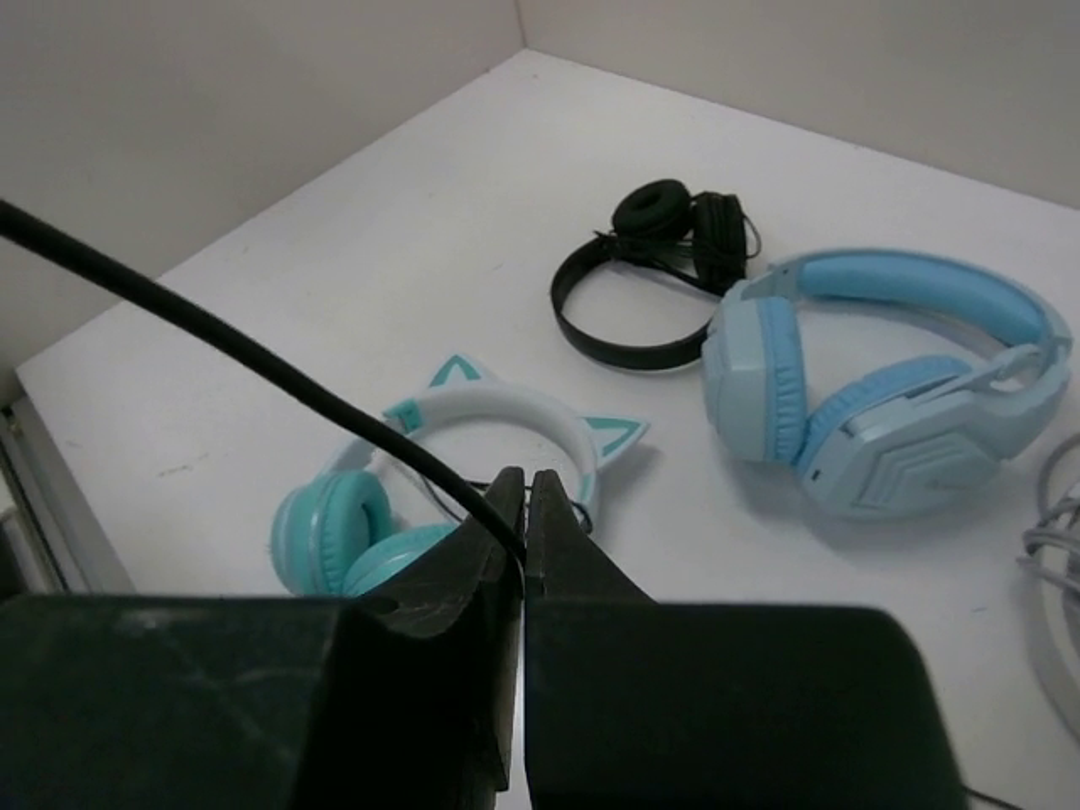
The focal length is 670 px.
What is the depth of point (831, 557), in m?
0.383
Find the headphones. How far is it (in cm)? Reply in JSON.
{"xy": [920, 431], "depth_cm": 32.7}
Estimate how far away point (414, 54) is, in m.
0.764
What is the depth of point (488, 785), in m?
0.075
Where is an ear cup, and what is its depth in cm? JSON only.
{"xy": [392, 556], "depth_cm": 34.8}
